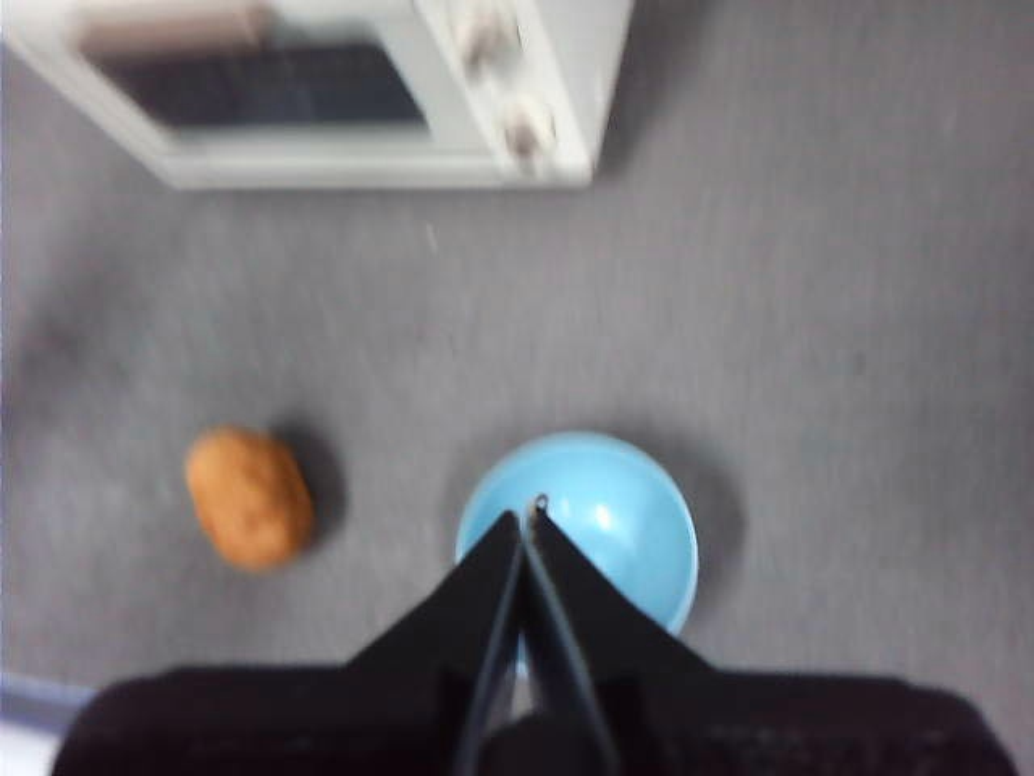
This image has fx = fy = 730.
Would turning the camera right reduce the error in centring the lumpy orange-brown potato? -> No
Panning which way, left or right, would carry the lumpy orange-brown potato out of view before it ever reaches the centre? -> Right
